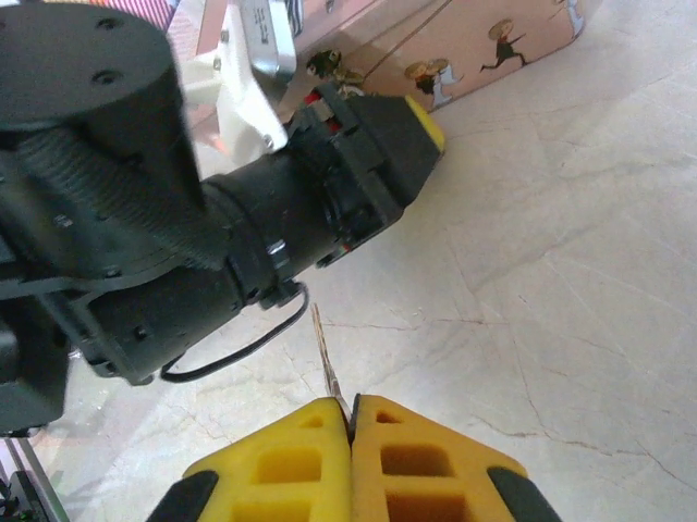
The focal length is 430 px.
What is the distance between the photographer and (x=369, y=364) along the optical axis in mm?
246

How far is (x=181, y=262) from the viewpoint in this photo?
0.439 ft

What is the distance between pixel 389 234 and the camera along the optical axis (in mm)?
268

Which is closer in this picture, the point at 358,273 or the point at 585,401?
the point at 585,401

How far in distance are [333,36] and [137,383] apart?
0.614ft

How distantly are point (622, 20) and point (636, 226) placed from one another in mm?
114

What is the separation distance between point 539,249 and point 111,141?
0.186 metres

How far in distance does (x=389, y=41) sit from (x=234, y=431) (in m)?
0.265

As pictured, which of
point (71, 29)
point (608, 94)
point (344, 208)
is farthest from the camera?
point (608, 94)

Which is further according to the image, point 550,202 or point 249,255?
point 550,202

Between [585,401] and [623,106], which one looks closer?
[585,401]

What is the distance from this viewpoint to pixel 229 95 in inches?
8.03

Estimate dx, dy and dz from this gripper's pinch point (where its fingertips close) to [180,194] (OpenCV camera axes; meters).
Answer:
(-0.046, -0.054, 0.024)

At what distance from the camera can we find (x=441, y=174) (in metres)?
0.256

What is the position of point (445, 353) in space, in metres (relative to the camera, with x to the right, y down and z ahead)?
(0.053, 0.047, 0.220)

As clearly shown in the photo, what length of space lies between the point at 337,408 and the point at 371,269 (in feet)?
0.607

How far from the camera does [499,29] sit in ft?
0.722

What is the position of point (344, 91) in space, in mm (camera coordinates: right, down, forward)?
(1, -96, 241)

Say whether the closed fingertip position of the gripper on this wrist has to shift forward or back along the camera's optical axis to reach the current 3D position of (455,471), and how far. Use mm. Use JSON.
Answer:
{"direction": "back", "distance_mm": 31}

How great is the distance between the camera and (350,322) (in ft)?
0.868

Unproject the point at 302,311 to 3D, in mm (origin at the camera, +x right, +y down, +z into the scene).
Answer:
(-27, 33, 286)

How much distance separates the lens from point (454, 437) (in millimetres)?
72

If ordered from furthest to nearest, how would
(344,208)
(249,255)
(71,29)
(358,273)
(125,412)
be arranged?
(125,412) → (358,273) → (344,208) → (249,255) → (71,29)

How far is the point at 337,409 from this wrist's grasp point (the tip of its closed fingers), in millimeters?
11

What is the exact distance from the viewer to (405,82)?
0.249 metres

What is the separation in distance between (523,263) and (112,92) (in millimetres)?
185

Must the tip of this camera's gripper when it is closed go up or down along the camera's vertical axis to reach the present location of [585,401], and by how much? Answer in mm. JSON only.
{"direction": "down", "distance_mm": 23}
